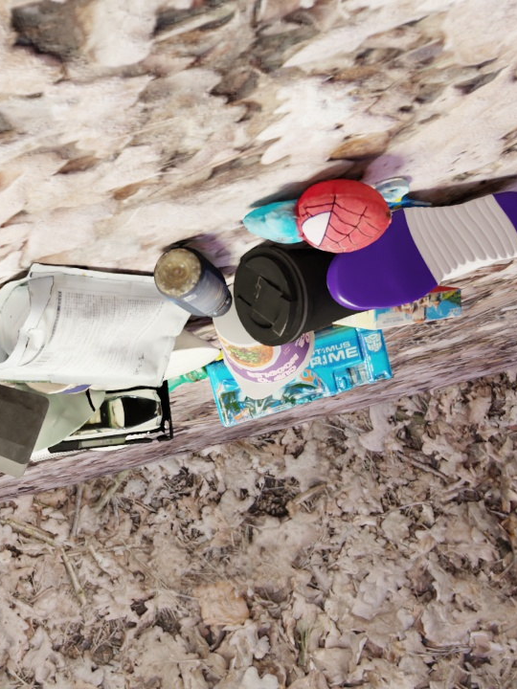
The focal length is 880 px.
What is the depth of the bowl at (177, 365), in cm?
114.8
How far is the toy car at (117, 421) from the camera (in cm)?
123.8
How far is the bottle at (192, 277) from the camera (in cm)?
91.8
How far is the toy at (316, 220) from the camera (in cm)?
79.8
